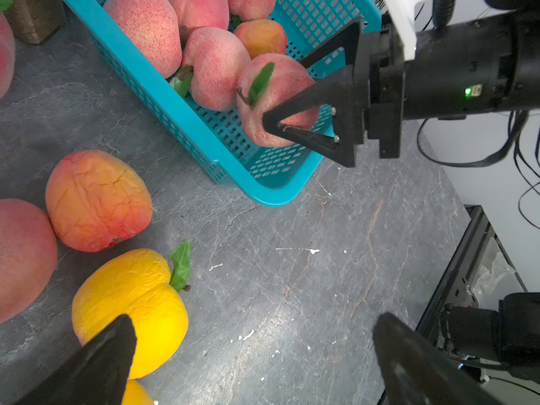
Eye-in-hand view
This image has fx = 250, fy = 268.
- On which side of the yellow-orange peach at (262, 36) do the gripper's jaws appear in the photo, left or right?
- Left
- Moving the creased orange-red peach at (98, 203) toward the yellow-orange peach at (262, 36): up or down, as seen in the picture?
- Up
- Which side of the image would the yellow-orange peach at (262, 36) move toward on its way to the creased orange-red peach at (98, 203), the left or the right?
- Left
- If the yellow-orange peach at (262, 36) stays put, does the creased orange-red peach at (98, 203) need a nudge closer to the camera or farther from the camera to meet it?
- Farther
